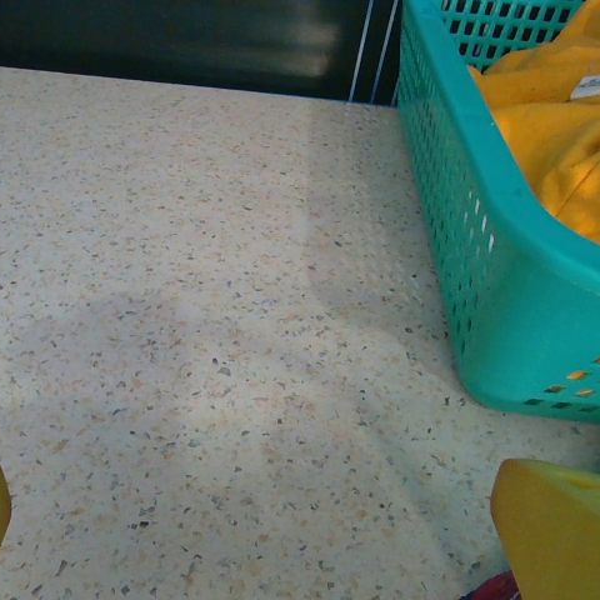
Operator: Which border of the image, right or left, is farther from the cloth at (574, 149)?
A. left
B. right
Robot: A. left
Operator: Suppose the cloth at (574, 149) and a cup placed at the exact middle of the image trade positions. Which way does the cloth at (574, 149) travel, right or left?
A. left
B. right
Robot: A. left
